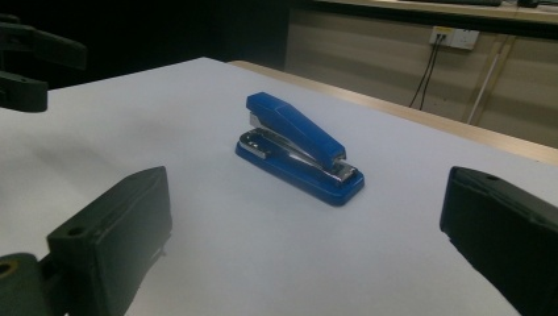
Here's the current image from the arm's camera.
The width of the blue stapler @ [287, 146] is 6 centimeters.
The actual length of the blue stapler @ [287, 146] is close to 13 centimeters.
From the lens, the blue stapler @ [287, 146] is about 28 centimeters away.
